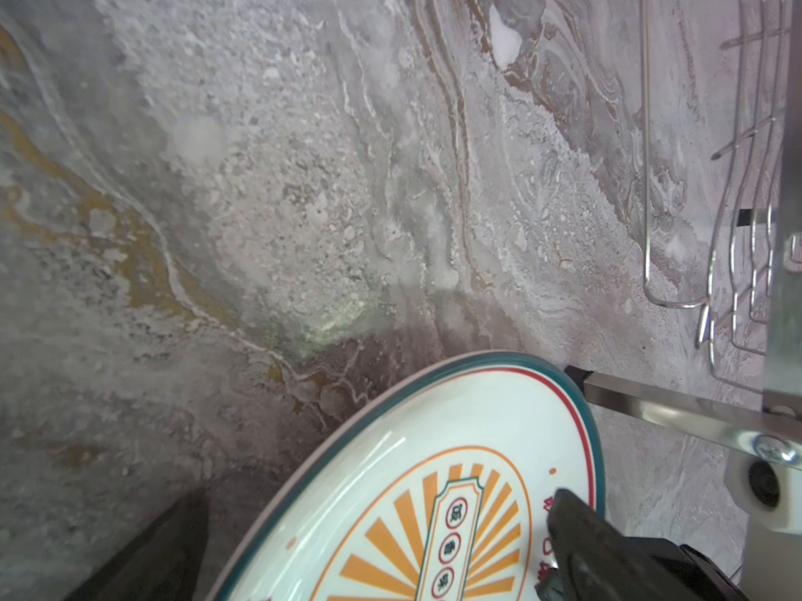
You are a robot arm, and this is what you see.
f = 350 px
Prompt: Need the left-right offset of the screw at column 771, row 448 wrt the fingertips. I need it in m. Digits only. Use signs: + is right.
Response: +0.143

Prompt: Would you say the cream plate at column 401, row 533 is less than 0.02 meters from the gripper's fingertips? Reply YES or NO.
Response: NO

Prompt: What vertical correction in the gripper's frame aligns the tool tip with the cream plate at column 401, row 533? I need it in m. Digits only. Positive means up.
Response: -0.036

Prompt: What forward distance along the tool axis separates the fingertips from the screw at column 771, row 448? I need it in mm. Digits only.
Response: 30

